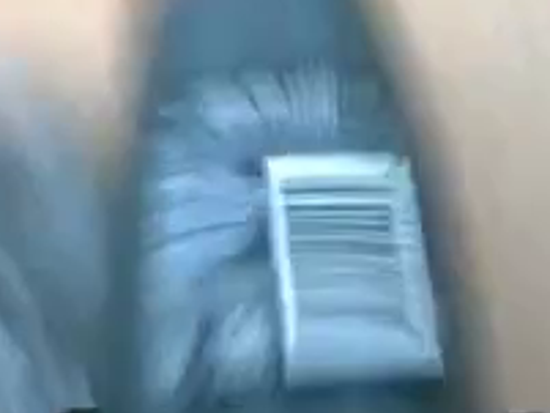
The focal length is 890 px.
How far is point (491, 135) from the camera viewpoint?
13.2 centimetres

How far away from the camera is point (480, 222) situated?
13.1 cm

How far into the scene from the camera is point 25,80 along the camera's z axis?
0.535 feet

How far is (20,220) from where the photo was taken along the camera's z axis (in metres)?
0.16

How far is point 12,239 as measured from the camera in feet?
0.53

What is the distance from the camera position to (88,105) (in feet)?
0.52

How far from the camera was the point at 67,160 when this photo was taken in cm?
15.9

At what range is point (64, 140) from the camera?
15.9cm

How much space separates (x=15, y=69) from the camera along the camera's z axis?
164 mm
